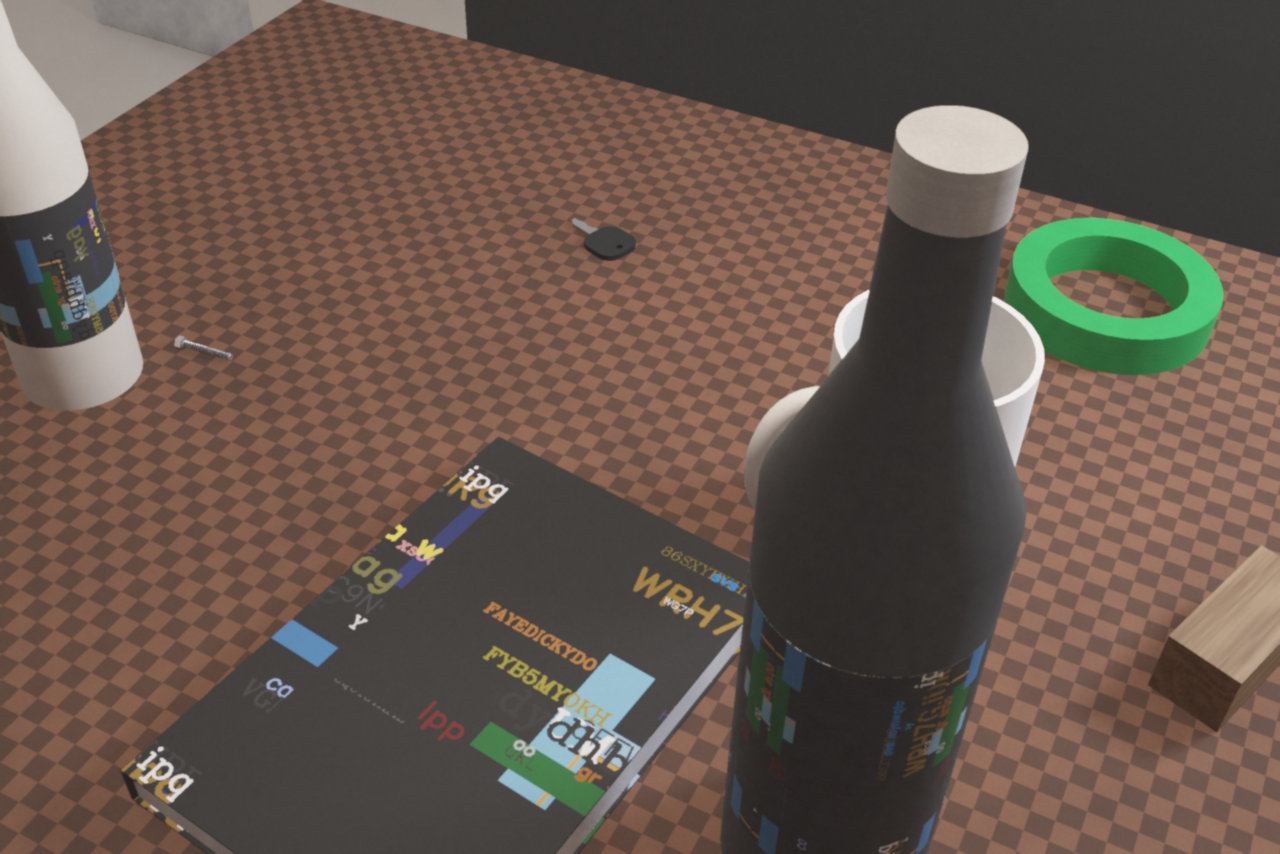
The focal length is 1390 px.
Query: What's the distance to the key at [606, 241] from the camera position?
Result: 80.4 cm
Query: Quick one: the bottle at [884, 529] nearer the lens than the book at [461, 680]?
Result: Yes
Query: Tell me: the spot at [396, 763] or the spot at [802, 51], which is nearer the camera?
Result: The spot at [396, 763]
Query: Work out how far the spot at [1235, 176] is from the camera's viewpoint.
Result: 102.5 cm
Query: Can you see whether the spot at [435, 716] or the spot at [814, 475] is farther from the camera?
Result: The spot at [435, 716]
Query: Estimate, in the real 3D scene, the distance from the bottle at [884, 529] to the book at [461, 680].
Result: 24.1 cm
Query: Depth of the spot at [741, 844] from the viewer?
Result: 48.8 cm
Query: Report the depth value at the spot at [871, 402].
Result: 35.7 cm
